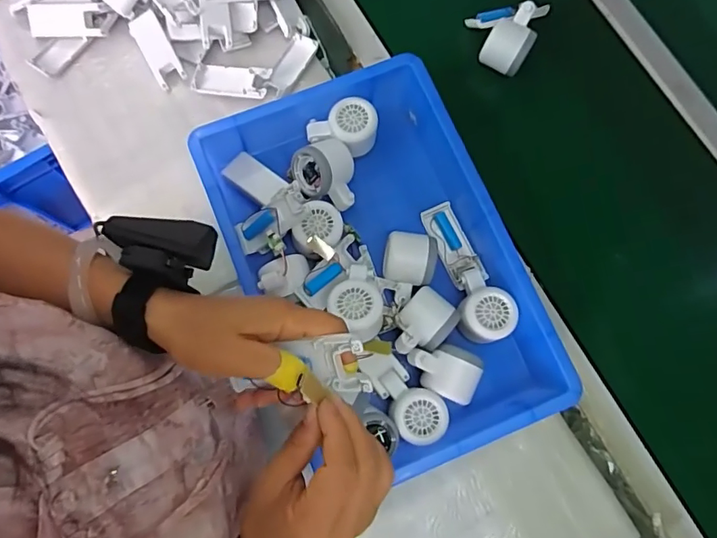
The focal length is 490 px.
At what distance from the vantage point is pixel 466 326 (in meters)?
0.55

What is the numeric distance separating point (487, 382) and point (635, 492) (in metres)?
0.20

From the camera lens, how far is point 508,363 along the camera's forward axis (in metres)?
0.58

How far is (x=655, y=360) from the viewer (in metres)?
0.73

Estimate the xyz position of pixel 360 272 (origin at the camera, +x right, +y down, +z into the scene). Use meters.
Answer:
(0.002, 0.003, 0.538)

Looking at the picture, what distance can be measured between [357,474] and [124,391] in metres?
0.15

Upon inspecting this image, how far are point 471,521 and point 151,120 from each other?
0.61 m

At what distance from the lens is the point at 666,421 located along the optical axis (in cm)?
68.0

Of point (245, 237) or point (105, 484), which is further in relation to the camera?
point (245, 237)

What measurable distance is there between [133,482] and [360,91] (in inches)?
18.65

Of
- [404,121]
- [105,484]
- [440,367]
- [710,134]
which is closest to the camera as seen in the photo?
[105,484]

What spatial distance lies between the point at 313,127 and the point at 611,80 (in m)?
0.46

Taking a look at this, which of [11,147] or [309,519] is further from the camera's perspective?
[11,147]

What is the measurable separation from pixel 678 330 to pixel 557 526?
360 millimetres

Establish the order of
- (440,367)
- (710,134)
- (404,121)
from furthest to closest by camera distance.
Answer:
(710,134)
(404,121)
(440,367)

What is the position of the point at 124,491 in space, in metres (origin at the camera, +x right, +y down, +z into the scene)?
(-0.130, 0.123, 0.263)

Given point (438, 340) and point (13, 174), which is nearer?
point (438, 340)

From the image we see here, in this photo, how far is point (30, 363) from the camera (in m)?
0.25

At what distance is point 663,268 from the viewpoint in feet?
2.49

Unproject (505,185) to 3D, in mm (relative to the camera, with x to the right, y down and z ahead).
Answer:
(243, -138, 834)

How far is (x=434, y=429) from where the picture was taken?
0.51 metres

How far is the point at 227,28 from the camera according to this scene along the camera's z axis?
639 mm

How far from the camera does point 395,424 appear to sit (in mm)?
511
